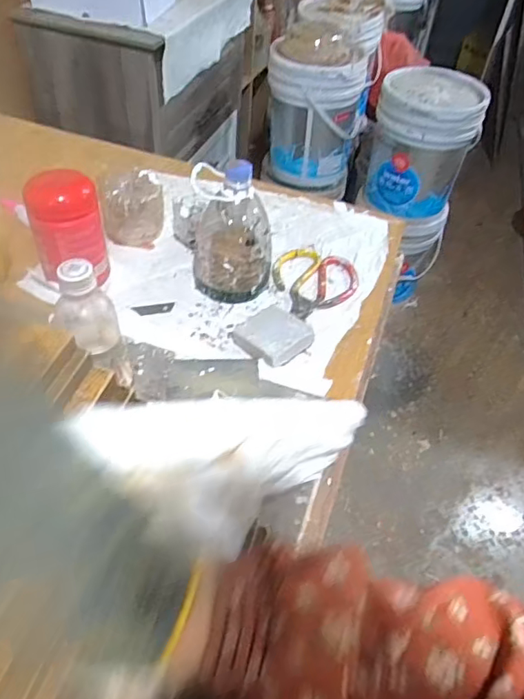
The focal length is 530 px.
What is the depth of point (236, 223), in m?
0.628
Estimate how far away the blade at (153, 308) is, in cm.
67.5
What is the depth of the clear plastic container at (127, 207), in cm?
74.5
